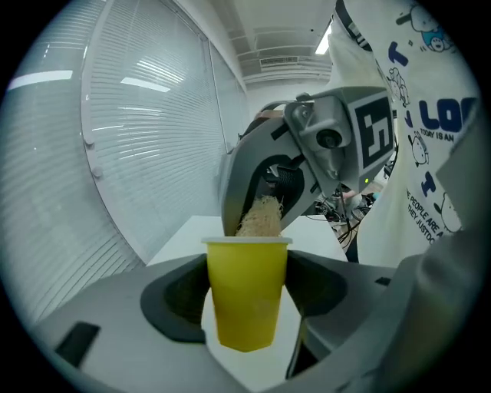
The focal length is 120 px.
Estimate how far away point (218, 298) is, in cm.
6.4
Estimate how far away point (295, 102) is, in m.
0.080
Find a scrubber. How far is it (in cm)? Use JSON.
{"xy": [260, 219], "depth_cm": 10.3}
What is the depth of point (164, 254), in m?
0.324
